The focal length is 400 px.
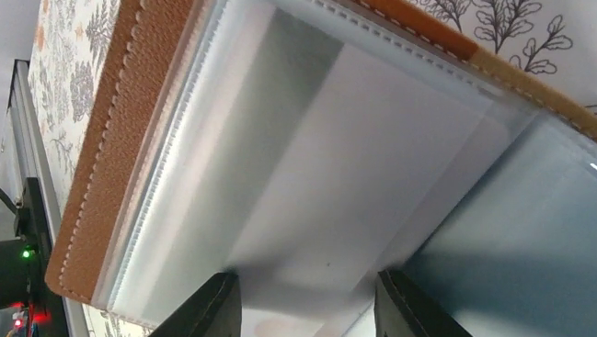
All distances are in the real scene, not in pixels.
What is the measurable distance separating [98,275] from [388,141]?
7.6 cm

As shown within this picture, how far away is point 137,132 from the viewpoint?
0.250ft

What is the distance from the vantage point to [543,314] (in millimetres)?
72

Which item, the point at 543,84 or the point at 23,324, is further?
the point at 23,324

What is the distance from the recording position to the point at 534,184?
72mm

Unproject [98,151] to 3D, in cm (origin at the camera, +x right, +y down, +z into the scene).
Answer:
(-4.0, -0.4, 8.0)

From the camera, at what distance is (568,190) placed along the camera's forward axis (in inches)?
2.67

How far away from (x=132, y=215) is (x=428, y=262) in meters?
0.066

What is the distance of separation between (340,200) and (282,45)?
3.3 cm

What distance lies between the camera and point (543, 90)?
6.9 centimetres

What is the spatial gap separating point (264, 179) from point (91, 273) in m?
0.053

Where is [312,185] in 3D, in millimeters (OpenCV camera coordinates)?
(3, 3, 79)

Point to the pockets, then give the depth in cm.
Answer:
(304,320), 10.2 cm

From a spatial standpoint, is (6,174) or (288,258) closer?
(288,258)

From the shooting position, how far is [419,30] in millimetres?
64

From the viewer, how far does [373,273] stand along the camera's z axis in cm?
9.2

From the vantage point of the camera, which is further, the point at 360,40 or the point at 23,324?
the point at 23,324

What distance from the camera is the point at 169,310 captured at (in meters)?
0.100
